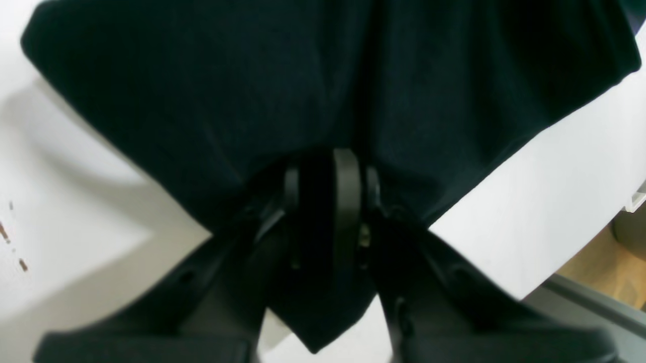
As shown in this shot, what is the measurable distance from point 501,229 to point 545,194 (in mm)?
38

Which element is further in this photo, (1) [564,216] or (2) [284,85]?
(1) [564,216]

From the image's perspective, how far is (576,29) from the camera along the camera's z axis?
5.84 inches

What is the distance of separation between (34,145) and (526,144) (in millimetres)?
235

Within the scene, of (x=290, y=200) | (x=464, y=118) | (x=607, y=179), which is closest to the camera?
(x=290, y=200)

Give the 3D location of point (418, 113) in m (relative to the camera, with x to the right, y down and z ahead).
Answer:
(0.041, -0.032, 0.124)

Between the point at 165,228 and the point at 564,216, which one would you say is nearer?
the point at 165,228

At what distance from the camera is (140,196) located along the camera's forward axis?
0.107m

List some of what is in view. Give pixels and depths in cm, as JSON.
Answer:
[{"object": "black T-shirt", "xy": [282, 91], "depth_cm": 10.7}]

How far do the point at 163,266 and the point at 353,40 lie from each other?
4.77 inches

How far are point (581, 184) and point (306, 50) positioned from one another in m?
0.198

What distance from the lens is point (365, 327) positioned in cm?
14.5

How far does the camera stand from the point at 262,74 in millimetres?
104

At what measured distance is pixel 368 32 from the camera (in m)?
0.113

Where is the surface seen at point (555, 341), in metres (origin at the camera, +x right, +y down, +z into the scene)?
(0.035, 0.024, 0.041)

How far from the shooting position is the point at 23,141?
0.096m

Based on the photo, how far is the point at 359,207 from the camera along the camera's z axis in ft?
0.304

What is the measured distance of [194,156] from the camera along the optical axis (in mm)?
102
